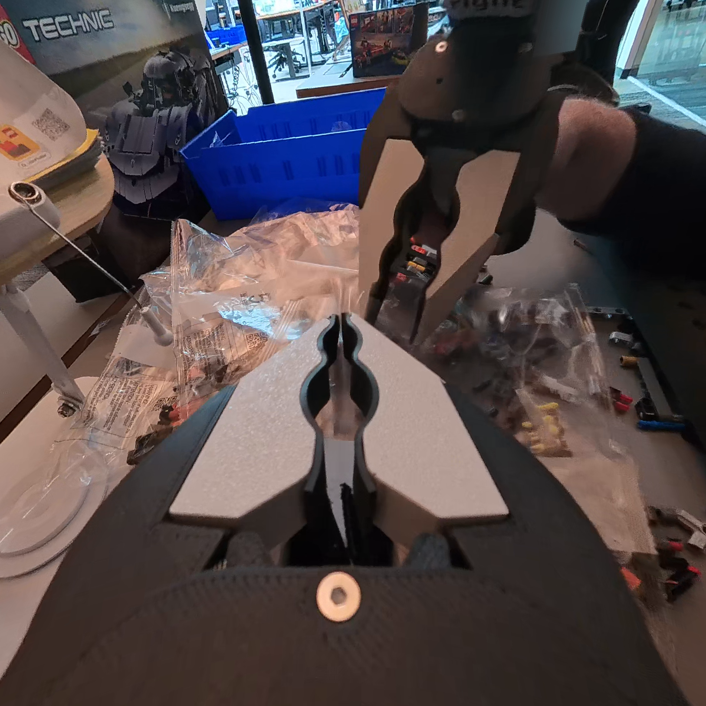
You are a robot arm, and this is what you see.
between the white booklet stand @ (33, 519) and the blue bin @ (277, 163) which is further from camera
Farther: the blue bin

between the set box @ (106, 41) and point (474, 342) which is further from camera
Farther: the set box @ (106, 41)

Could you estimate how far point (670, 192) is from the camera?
It's about 26.3 centimeters away.

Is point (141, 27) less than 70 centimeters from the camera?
yes

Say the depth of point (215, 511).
Around 6.3 centimeters.

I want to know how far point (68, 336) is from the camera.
Depth: 37.4 centimeters.

